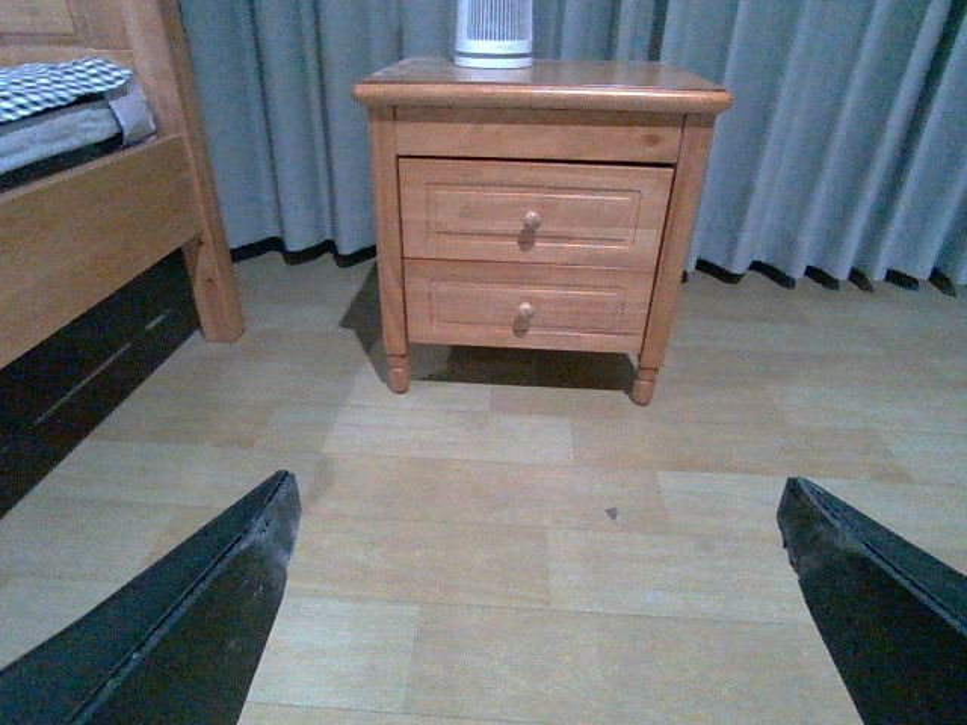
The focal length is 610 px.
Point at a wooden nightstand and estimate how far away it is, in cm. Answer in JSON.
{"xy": [538, 188], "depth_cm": 80.0}
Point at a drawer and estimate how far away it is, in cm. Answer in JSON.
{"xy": [464, 210], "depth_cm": 81.8}
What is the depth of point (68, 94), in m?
0.757
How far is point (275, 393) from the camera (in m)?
1.026
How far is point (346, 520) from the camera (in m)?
0.771
